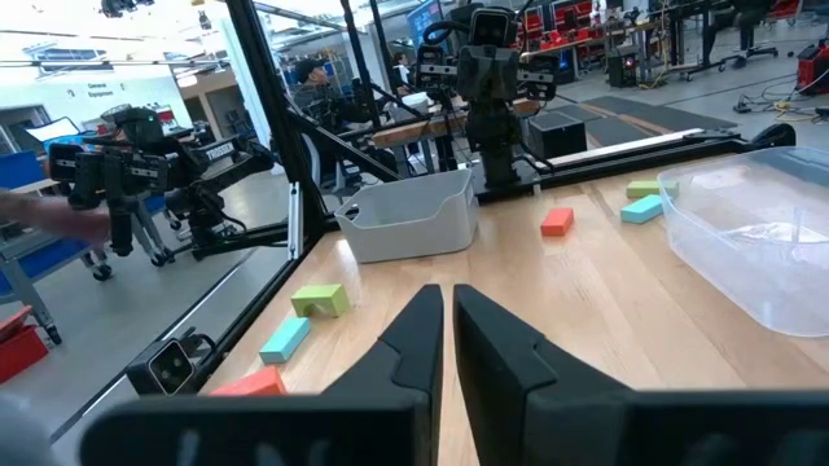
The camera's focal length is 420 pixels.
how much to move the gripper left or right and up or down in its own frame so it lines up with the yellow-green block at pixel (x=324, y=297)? 11.5 cm left / 19.2 cm down
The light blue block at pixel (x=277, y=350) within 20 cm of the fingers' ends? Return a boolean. False
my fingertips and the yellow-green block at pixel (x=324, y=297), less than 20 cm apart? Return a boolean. False
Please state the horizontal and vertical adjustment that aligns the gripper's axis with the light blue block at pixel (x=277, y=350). 15.1 cm left / 21.4 cm down
